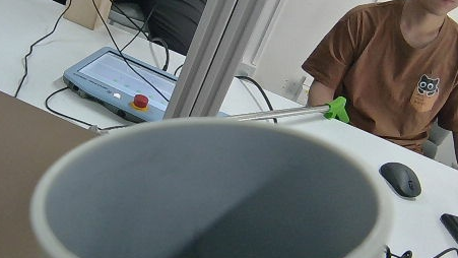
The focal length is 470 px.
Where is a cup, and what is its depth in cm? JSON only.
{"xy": [194, 233], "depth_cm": 15.6}
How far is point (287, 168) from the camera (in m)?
0.14
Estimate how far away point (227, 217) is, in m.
0.15
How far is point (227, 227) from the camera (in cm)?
15.5
